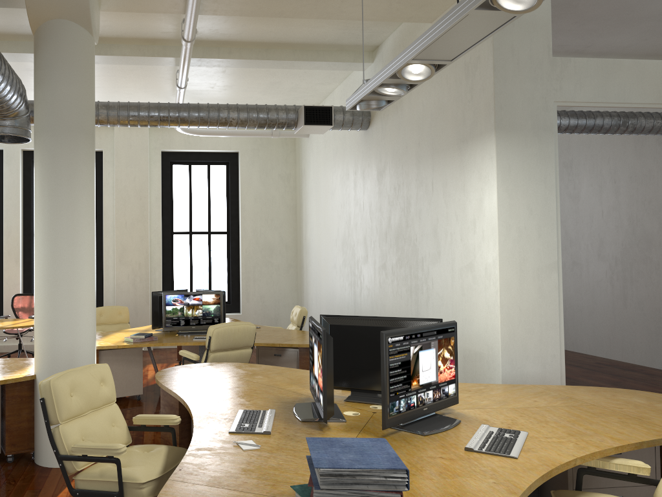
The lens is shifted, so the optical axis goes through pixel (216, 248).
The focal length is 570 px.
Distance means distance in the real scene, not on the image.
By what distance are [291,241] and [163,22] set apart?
6.08m

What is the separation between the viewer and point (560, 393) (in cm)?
393

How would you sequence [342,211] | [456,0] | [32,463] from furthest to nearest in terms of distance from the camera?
[342,211]
[456,0]
[32,463]

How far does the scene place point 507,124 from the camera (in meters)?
4.90

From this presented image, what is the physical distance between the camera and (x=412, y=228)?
647 centimetres

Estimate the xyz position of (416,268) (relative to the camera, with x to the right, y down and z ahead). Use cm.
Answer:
(222, 23, 638)

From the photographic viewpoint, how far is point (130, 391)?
6.94m

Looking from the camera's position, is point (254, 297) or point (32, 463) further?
point (254, 297)

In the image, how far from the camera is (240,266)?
38.1ft

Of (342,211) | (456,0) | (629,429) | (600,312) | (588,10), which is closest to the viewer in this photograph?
(629,429)

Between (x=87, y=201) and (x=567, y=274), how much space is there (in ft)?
31.3

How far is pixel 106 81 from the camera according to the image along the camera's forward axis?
8716mm

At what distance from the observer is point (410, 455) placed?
2.71 meters

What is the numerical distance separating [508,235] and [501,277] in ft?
1.21

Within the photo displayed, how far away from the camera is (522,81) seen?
16.1ft

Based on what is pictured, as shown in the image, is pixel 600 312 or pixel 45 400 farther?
pixel 600 312

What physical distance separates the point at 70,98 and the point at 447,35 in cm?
300

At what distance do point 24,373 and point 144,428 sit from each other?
5.38 feet

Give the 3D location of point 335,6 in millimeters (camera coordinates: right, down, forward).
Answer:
(1153, -2346, 5569)

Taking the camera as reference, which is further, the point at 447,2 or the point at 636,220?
the point at 636,220

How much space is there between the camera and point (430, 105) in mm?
6025

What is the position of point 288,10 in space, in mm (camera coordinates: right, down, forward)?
(704, -2338, 5642)

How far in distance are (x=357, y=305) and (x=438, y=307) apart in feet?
7.87
